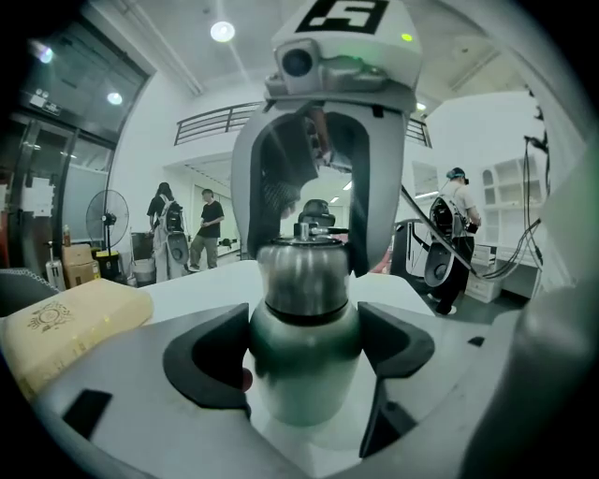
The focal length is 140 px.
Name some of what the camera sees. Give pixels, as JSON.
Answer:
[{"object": "steel travel cup", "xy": [304, 375]}]

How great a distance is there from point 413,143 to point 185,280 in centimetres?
417.8

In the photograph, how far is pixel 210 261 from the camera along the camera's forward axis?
2570mm

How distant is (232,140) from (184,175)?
2.00 m

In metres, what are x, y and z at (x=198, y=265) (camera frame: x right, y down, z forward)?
(-2.242, 0.582, 2.623)

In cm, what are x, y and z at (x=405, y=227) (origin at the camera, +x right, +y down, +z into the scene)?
(153.6, -15.8, 183.9)

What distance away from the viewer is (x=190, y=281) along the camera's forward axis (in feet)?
1.01

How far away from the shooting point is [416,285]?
137.5 centimetres

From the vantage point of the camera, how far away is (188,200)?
10.666ft

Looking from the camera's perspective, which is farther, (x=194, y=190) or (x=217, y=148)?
(x=194, y=190)

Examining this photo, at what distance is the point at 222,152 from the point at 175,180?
1.70m

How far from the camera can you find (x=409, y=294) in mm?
266

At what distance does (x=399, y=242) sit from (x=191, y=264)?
4011 millimetres

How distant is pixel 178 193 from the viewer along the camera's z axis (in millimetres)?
2817

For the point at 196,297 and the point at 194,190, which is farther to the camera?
the point at 194,190

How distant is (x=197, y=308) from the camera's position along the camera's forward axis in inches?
7.83

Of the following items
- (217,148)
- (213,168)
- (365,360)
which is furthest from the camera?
(213,168)

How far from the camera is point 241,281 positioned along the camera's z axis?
0.35 m
